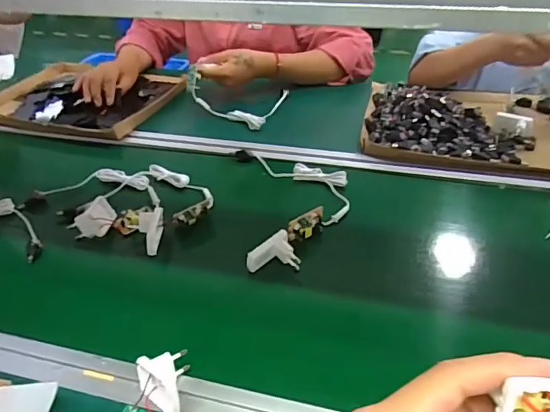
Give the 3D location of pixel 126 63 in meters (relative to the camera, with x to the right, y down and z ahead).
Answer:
(-0.313, -0.303, 1.011)

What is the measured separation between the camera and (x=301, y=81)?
1.014m

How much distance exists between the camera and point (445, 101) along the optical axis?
0.822 m

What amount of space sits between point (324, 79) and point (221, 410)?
0.746 meters

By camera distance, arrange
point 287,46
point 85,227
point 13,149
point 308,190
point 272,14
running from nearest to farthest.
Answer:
point 272,14
point 85,227
point 308,190
point 287,46
point 13,149

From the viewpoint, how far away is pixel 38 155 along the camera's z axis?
1.478 meters

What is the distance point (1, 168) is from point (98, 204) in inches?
37.50

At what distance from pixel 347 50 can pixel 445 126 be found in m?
0.317

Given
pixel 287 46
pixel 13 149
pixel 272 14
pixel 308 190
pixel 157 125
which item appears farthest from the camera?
pixel 13 149

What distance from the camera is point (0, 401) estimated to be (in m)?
0.440

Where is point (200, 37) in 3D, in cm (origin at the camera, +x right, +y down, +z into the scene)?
(-18.7, -42.8, 120.3)

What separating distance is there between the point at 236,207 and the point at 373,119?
305 millimetres

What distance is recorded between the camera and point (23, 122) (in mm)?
947

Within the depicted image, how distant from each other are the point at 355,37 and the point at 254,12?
2.795ft

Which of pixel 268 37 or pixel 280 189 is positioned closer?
pixel 280 189

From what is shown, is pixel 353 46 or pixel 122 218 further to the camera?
pixel 353 46

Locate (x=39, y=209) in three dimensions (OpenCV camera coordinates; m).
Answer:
(-0.362, 0.005, 0.740)

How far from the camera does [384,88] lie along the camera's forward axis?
3.117 ft

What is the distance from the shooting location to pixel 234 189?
0.731 metres

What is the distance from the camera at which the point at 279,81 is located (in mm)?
1017

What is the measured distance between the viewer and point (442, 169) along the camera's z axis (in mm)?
742

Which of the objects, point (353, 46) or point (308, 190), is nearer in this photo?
point (308, 190)

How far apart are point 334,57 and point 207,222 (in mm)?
513
